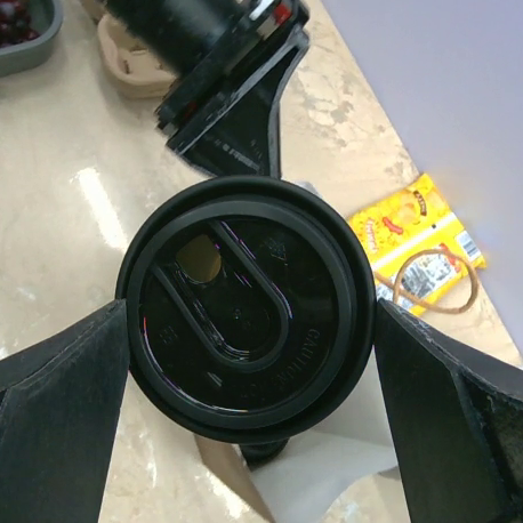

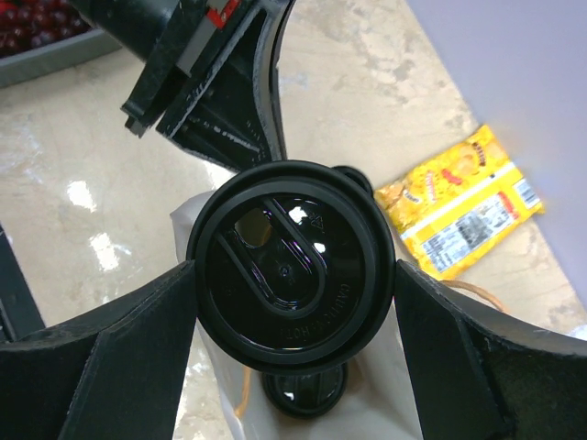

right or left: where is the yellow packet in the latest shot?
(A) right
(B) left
A
